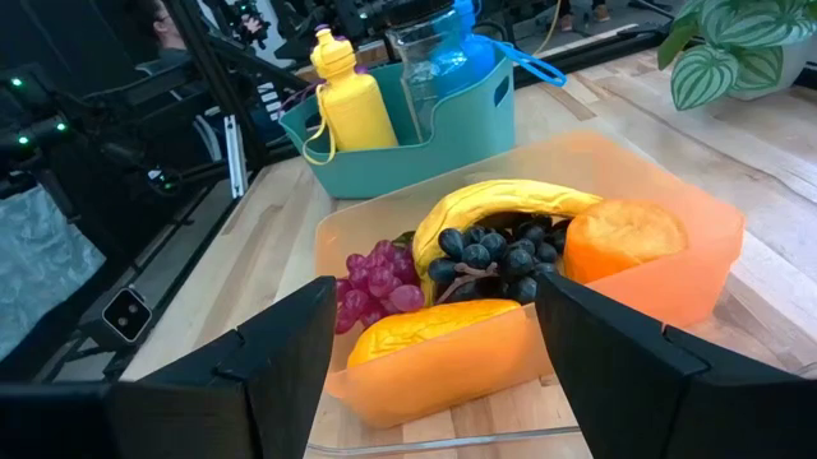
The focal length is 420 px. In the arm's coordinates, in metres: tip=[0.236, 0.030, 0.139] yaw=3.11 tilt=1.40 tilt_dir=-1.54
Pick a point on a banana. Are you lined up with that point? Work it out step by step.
Banana: at (511, 202)
Where the gripper would land if it went straight down: below the image
Gap right in the image ≈ 0.039 m
Gap up in the image ≈ 0.182 m
Image right, in the arm's axes = (cos(yaw), sin(yaw)) = (cos(3.11), sin(3.11)) = (-1.000, 0.032)
Image up, in the arm's axes = (-sin(yaw), cos(yaw)) = (-0.032, -1.000)
Move = gap right × image right + gap up × image up = 0.039 × (-1.000, 0.032) + 0.182 × (-0.032, -1.000) = (-0.045, -0.181) m
Goal = tip + move = (0.236, 0.030) + (-0.045, -0.181) = (0.191, -0.151) m
Distance to move = √((-0.045)² + (-0.181)²) = 0.187 m
Lined up (within 0.02 m)? 0.187 ≥ 0.02, so no
